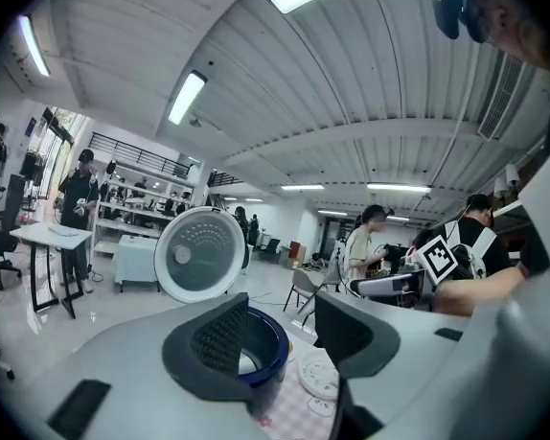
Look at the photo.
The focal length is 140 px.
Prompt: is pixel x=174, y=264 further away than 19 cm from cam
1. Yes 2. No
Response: 1

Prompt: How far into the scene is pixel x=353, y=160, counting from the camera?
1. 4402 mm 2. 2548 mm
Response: 2

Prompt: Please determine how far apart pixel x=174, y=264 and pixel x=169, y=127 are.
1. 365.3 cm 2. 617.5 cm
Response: 1

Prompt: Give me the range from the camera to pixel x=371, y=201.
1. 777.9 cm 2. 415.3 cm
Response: 2

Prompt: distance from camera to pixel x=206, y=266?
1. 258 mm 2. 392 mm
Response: 2

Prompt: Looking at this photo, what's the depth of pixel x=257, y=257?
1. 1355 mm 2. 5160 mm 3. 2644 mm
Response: 2

